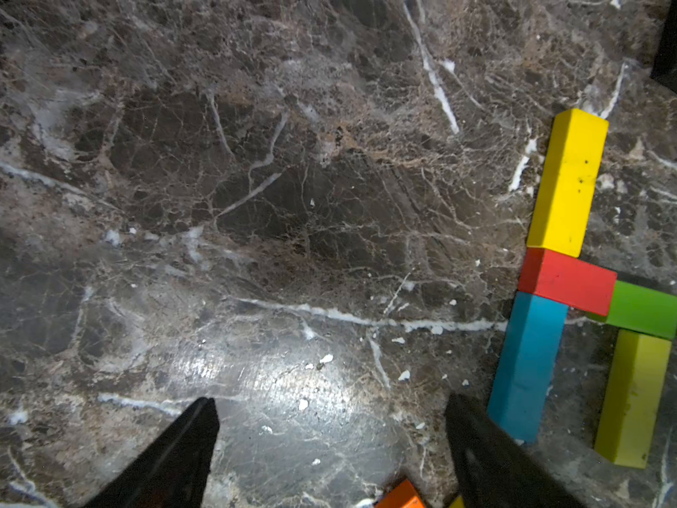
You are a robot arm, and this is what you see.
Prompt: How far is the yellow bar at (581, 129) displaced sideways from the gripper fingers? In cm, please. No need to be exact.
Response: Right: 17cm

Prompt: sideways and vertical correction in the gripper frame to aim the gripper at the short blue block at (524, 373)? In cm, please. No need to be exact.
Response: Right: 13cm and down: 7cm

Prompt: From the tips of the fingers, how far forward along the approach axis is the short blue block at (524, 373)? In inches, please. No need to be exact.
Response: 3in

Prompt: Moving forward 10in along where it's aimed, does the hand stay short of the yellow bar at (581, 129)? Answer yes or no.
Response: No

